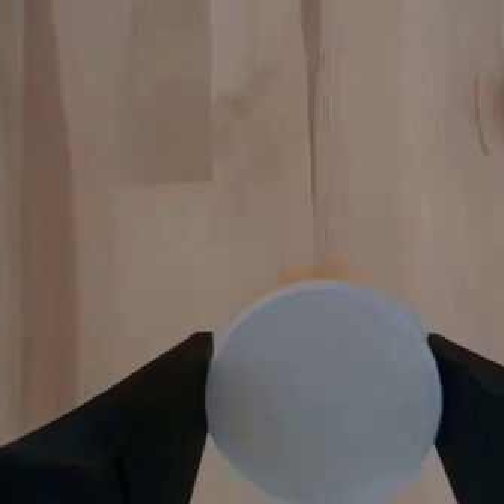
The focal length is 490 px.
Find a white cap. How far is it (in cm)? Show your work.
Pixel: (325, 381)
Edges: (211, 363), (436, 428)
Span in the image = √((436 - 211)² + (428 - 363)²) = 234 px
Physical span ≈ 4.2 cm
Distance from the camera = focal length × physical span / span in the image = 490 × 4.2 / 234 = 8.8 cm
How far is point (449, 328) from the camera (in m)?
0.217
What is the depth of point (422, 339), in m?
0.086
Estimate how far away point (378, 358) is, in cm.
8.6
